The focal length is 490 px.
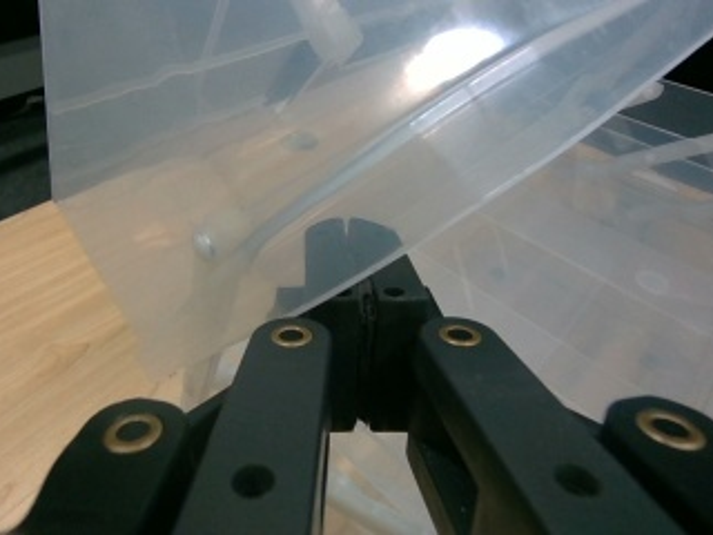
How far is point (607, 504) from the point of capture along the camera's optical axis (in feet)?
0.164

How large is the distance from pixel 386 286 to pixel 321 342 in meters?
0.021

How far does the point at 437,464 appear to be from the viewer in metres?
0.079

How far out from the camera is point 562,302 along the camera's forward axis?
384 mm

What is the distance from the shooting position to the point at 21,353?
313 mm

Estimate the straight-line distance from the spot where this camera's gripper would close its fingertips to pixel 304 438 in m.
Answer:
0.059

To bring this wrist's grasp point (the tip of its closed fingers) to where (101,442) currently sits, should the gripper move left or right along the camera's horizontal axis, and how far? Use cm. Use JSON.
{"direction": "left", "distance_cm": 2.9}

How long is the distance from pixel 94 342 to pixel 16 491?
10.5 centimetres

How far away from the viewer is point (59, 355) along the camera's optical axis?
0.316m

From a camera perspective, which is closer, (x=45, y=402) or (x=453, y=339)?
(x=453, y=339)

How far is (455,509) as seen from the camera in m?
0.072

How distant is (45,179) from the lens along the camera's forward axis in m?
1.508

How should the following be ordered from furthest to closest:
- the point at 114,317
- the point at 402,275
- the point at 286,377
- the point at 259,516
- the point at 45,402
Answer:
1. the point at 114,317
2. the point at 45,402
3. the point at 402,275
4. the point at 286,377
5. the point at 259,516

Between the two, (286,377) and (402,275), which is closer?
(286,377)

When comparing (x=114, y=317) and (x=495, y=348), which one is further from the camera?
(x=114, y=317)

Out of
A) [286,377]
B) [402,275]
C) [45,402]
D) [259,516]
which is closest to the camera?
[259,516]

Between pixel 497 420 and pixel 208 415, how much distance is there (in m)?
0.040

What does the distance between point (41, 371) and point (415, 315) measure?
317mm

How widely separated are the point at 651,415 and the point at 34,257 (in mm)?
439

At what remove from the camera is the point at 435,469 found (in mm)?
79

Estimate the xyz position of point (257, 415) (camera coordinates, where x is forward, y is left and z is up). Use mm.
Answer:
(60, 13, -19)

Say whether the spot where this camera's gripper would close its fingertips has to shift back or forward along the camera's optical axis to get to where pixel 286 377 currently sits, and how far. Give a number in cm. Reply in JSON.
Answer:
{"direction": "back", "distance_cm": 4.6}

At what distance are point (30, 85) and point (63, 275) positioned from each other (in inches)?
57.96

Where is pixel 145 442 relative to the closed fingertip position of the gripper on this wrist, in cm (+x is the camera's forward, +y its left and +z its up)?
(-5.8, 2.4, -1.4)

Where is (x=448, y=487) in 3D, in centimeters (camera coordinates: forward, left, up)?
(7.5, -1.4, -3.4)

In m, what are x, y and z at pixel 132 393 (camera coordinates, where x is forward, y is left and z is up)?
(0.302, 0.146, -0.082)

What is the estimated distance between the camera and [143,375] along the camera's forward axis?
1.025 ft
